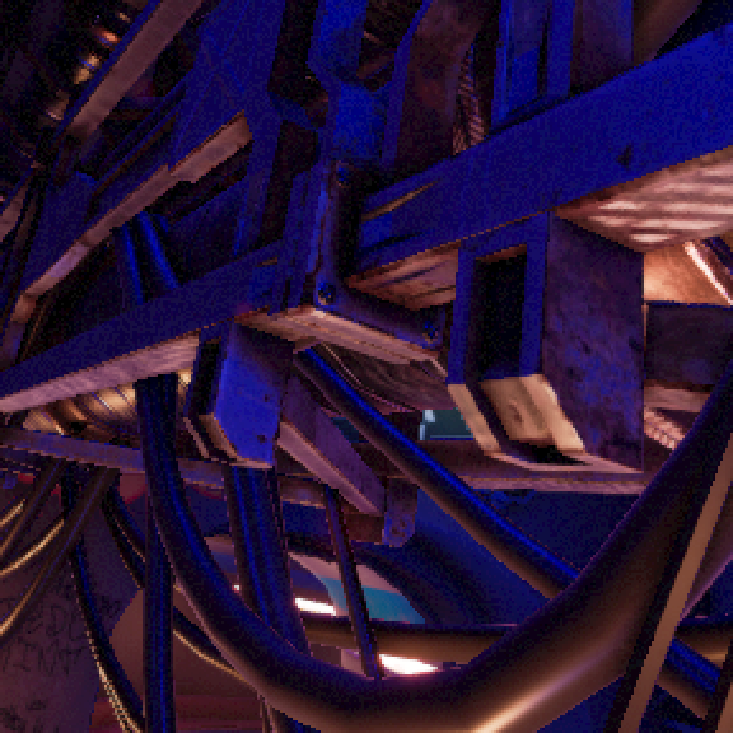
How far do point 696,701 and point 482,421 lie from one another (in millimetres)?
695

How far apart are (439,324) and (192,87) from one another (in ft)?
6.36

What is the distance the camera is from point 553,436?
128cm

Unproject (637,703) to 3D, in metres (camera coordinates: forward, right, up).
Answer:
(1.23, 0.32, -0.41)

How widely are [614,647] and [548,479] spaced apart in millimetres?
2523

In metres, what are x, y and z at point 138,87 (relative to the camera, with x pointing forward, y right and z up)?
(9.23, -2.76, 3.40)

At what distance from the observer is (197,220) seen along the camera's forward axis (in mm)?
4196

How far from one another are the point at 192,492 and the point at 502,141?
698 inches

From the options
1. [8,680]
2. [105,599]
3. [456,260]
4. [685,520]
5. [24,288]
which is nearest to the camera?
[685,520]

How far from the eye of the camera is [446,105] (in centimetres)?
185

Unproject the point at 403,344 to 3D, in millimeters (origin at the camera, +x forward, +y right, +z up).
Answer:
(1819, 66, 59)

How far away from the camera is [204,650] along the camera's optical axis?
521 cm

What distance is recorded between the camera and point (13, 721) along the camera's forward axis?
15.8 metres

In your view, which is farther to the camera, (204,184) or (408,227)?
(204,184)

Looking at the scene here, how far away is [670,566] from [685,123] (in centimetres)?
57

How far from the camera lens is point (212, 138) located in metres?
2.85

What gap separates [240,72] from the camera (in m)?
2.76

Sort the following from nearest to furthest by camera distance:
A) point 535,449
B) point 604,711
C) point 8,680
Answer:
1. point 535,449
2. point 8,680
3. point 604,711

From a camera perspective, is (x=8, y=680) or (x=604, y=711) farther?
(x=604, y=711)

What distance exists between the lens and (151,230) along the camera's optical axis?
4410mm

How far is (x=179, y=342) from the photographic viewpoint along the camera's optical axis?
8.15 feet

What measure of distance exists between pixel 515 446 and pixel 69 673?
56.9 ft

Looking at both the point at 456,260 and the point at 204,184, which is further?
the point at 204,184
